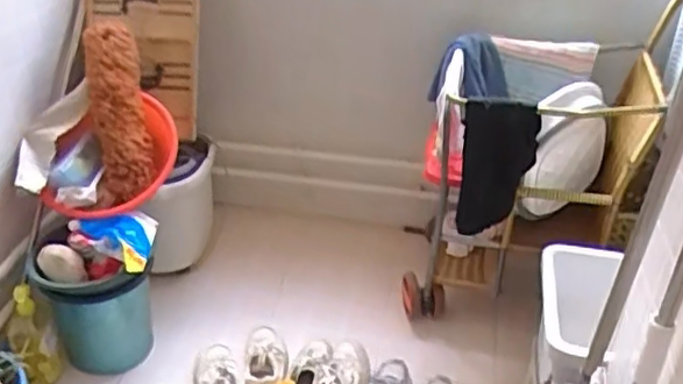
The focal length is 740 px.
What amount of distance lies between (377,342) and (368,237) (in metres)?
0.24

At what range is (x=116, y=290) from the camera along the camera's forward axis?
56.60 inches

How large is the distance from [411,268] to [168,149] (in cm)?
58.8

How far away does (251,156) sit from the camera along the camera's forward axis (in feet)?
5.56

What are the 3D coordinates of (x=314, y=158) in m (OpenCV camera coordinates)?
(-0.059, -0.073, 1.629)

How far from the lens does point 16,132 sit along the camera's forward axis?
154.0 centimetres

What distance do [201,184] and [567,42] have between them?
940 mm

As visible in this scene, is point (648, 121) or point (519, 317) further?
point (519, 317)

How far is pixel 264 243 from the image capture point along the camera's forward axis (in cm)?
180.9

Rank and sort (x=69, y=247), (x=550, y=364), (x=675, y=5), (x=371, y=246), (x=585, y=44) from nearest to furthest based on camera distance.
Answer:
(x=675, y=5) < (x=585, y=44) < (x=550, y=364) < (x=69, y=247) < (x=371, y=246)

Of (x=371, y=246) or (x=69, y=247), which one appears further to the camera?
(x=371, y=246)

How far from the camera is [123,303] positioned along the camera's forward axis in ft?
5.16

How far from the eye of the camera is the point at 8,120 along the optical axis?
1.54m

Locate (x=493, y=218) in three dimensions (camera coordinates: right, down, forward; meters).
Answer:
(0.287, 0.049, 1.383)

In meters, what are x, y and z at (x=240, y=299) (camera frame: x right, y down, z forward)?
(-0.250, 0.266, 1.843)

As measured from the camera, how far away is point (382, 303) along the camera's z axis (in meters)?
1.69

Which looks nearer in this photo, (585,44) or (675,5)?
(675,5)

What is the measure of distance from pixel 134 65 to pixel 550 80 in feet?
2.66

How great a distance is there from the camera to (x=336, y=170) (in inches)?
63.76

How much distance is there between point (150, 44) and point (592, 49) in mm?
847

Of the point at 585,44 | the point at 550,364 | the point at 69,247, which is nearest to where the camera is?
the point at 585,44

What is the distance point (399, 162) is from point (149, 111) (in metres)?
0.53

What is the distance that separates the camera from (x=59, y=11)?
1601mm
